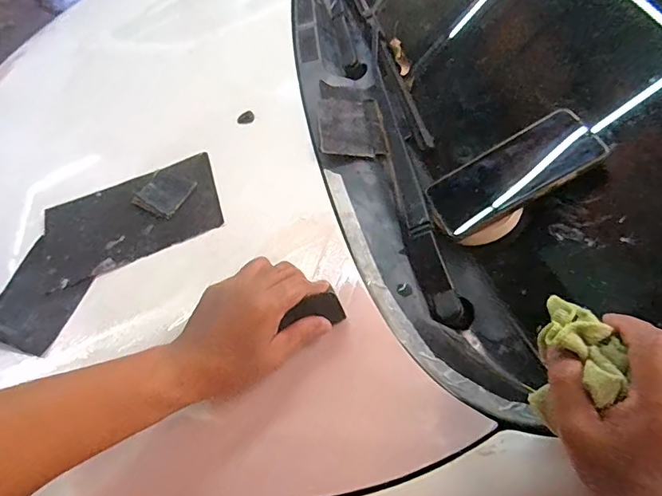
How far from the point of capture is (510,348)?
1.390ft

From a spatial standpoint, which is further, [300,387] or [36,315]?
[36,315]

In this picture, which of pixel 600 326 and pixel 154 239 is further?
pixel 154 239

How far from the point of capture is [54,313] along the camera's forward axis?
0.512 meters

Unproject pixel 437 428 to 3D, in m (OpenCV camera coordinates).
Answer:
(0.087, 0.147, 0.372)

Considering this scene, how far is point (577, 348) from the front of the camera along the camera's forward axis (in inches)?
11.91

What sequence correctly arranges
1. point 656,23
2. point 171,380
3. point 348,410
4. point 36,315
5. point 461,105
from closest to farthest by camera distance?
point 171,380, point 348,410, point 656,23, point 36,315, point 461,105

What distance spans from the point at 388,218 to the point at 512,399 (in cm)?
22.9

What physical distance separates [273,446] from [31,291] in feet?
1.162

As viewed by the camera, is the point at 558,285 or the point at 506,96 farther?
the point at 506,96

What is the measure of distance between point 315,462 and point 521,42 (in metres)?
0.524

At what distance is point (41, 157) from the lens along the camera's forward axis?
2.606ft

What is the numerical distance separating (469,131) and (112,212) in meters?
0.459

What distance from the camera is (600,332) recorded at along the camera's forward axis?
30.3 cm

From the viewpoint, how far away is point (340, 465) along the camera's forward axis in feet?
1.230

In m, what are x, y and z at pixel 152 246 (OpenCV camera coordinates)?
(-0.210, -0.001, 0.539)

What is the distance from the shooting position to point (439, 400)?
1.268 feet

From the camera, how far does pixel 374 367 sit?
1.355ft

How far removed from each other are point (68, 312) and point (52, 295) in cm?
3.7

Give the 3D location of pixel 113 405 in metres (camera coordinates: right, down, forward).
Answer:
(-0.157, 0.113, 0.329)

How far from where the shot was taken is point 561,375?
0.985 feet

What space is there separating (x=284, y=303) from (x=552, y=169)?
290 mm

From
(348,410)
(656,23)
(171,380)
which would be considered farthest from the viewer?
(656,23)
